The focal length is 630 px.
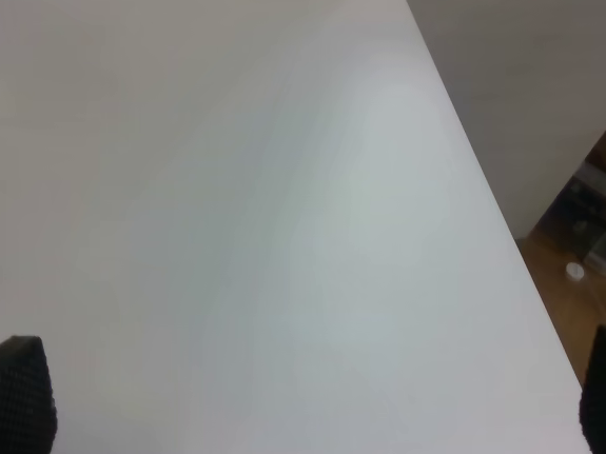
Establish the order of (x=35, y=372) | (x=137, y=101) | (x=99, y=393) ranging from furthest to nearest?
(x=137, y=101) → (x=99, y=393) → (x=35, y=372)

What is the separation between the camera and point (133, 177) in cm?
38.3

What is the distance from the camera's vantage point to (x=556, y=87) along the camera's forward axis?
0.828 meters

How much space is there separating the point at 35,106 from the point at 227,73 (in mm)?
129

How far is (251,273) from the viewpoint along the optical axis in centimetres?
34.0

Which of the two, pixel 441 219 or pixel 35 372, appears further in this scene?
pixel 441 219

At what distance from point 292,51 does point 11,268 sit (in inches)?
9.75

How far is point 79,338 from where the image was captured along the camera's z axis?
0.309m

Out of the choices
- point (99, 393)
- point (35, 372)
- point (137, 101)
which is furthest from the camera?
point (137, 101)

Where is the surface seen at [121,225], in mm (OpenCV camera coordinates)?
(-102, -1, 358)

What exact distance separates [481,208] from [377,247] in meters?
0.070

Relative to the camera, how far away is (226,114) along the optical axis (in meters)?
0.423

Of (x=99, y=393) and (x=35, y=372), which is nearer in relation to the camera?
(x=35, y=372)

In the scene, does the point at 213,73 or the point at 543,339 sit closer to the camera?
the point at 543,339

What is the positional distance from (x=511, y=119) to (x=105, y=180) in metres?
0.643

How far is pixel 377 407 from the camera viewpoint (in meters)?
0.294

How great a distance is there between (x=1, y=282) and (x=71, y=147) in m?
0.104

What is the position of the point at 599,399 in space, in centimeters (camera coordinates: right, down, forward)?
(5.4, 3.1, 11.6)

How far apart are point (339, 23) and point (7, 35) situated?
0.246 meters

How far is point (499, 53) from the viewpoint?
2.551 feet

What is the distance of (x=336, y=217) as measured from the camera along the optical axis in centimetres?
36.8

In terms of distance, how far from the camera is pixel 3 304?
0.320m

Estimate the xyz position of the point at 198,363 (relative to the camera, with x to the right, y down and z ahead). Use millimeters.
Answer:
(-50, 66, 304)
